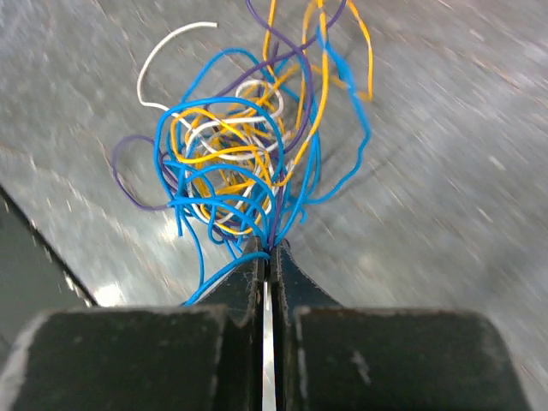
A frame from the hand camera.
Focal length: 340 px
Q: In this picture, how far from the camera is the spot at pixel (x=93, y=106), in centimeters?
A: Its depth is about 19.7 centimeters.
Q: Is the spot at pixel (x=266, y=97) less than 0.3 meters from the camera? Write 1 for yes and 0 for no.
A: 1
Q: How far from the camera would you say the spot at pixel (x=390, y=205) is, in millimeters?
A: Its depth is about 172 millimeters.
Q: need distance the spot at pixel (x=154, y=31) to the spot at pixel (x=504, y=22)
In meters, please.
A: Best guess: 0.182 meters.
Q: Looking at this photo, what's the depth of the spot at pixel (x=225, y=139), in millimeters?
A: Roughly 161 millimeters from the viewpoint.
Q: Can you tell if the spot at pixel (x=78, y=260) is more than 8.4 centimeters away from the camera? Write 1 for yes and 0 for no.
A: 1
